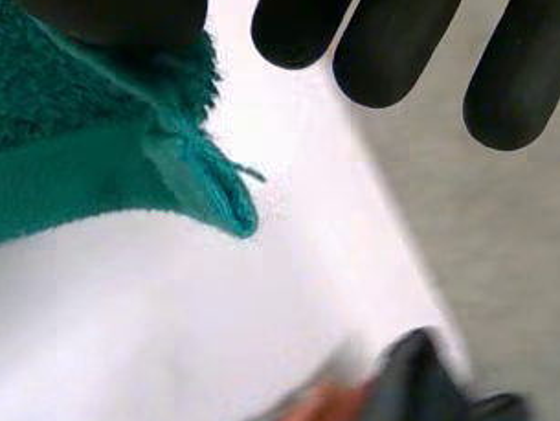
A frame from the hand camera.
> Need to know the nearer one: the point at (x=87, y=407) or the point at (x=336, y=318).
The point at (x=87, y=407)
> The point at (x=248, y=78) vs the point at (x=13, y=392): is the first one nearer the camera? (Y/N)
N
> Give me the range from the camera to the point at (x=401, y=217). (in inches) No need to be exact.
31 inches
> Depth reading at the point at (x=333, y=184) in inches? No need to be exact.
27 inches
> Quick one: depth of the point at (x=375, y=166) in inches? No need to be exact.
30 inches
